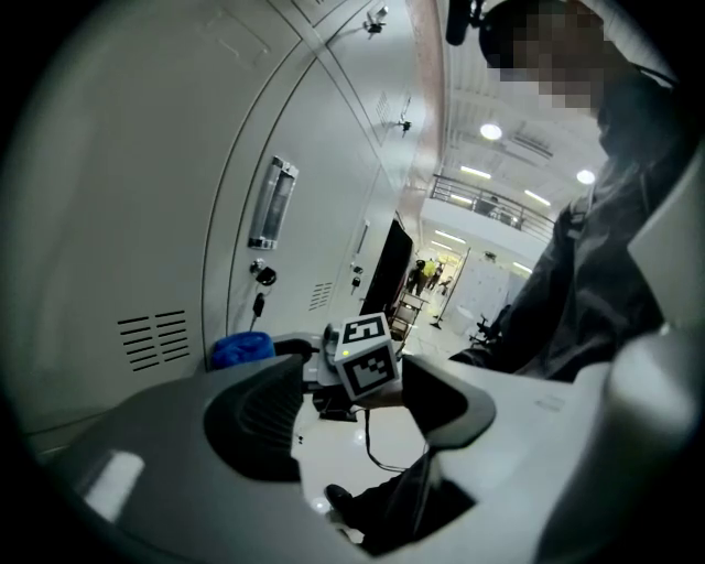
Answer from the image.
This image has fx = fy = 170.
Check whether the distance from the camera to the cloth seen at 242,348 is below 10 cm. No.
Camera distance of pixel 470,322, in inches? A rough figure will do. Approximately 124 in.
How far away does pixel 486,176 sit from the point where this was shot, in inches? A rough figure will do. Approximately 129 in.
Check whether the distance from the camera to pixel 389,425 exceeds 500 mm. Yes.
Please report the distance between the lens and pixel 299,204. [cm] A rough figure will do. Approximately 21 cm.
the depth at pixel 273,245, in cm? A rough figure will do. Approximately 20 cm.
